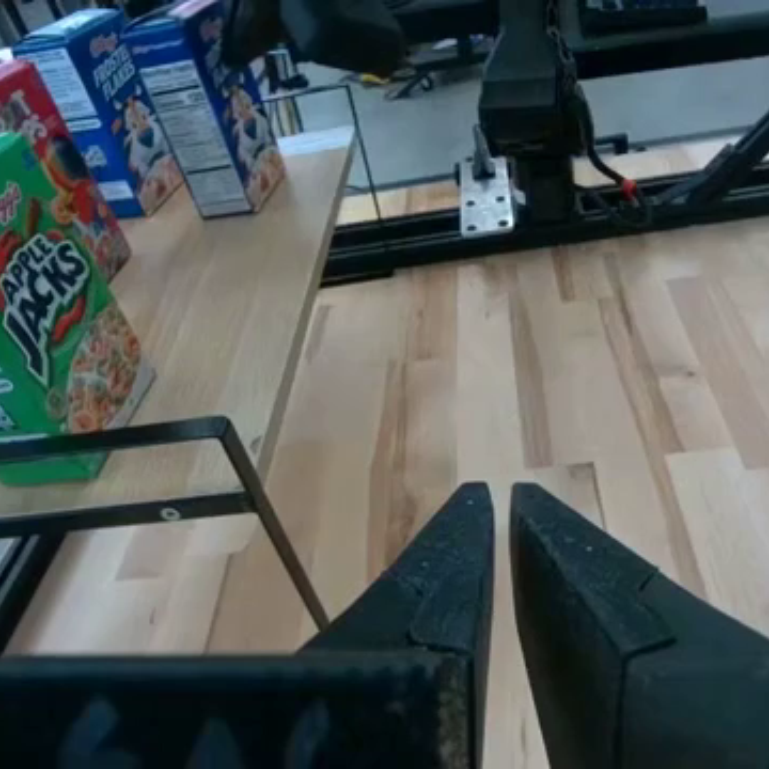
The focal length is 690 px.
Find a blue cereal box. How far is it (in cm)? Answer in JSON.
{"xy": [206, 95], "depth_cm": 40.8}
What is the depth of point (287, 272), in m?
0.392
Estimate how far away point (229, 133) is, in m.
0.429
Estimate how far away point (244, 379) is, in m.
0.320
